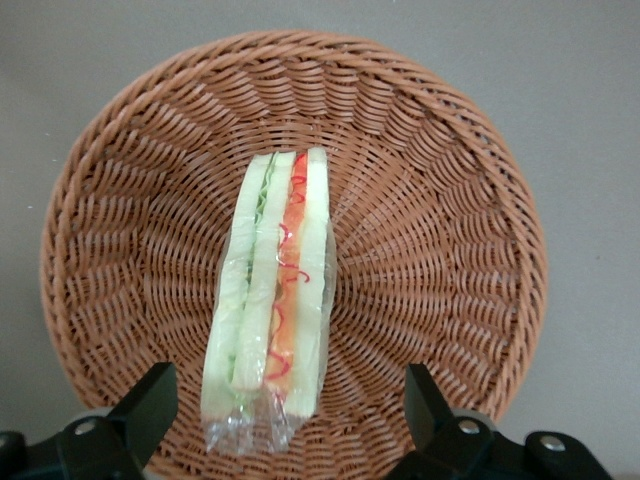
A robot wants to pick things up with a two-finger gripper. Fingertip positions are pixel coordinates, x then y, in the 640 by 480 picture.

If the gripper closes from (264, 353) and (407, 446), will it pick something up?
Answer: No

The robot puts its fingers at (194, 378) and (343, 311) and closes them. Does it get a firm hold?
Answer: Yes

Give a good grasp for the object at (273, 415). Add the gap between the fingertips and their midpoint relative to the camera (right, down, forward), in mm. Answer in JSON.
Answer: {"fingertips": [[179, 335], [362, 337]], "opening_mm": 86, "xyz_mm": [-25, 43, 180]}

